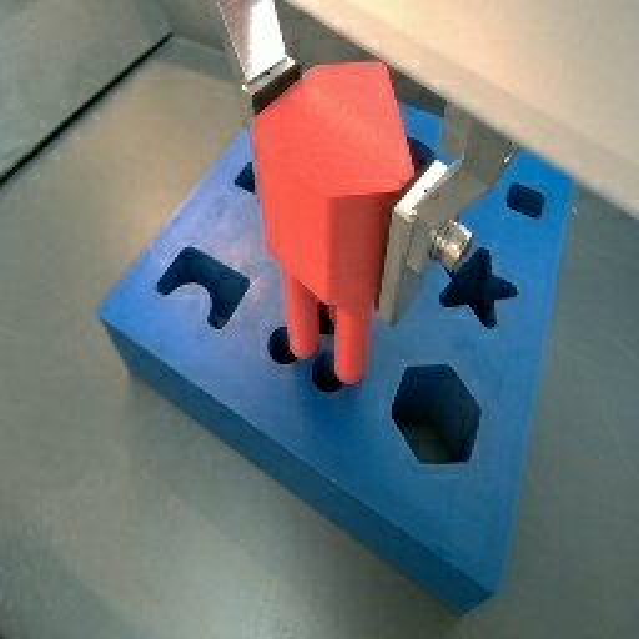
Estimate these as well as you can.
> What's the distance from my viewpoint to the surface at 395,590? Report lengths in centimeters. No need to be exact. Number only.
20
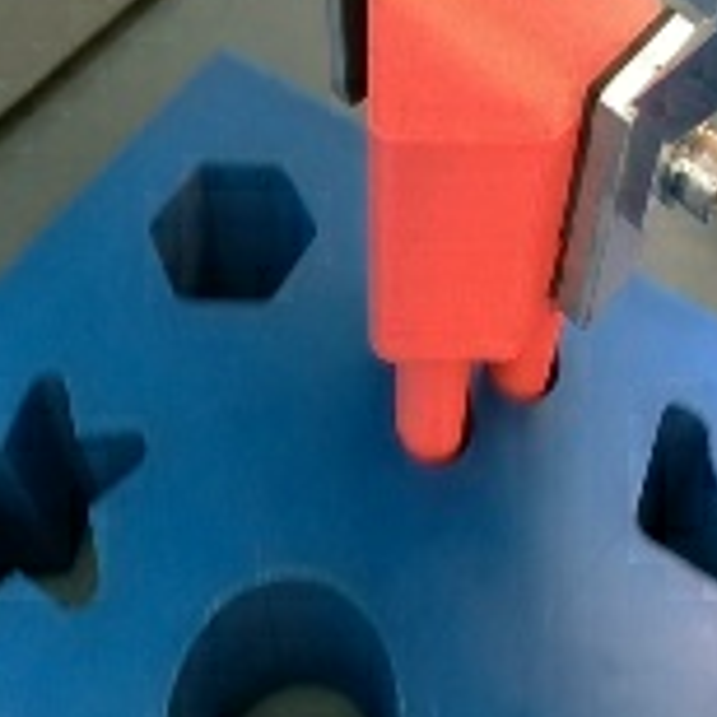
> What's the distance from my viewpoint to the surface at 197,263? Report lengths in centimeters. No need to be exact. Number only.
22
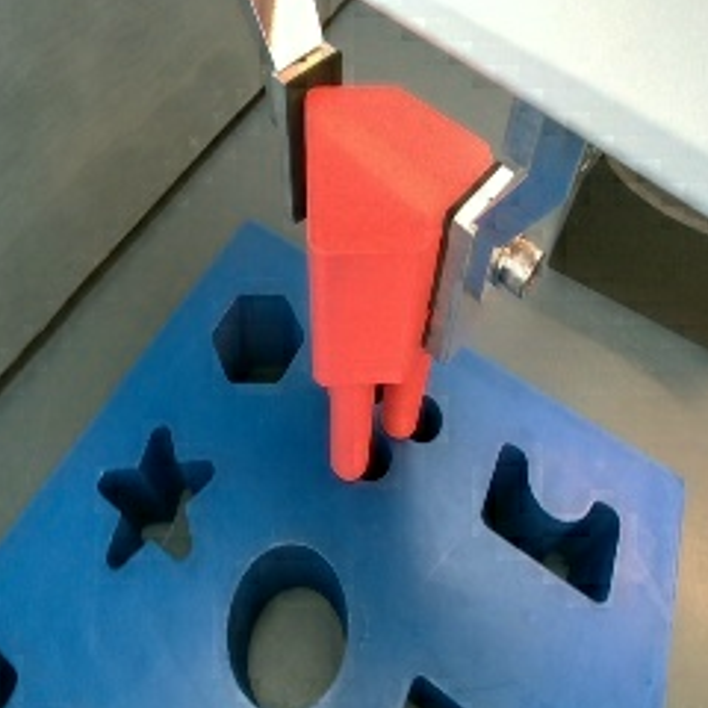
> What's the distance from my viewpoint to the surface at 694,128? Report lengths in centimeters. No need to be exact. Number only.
6
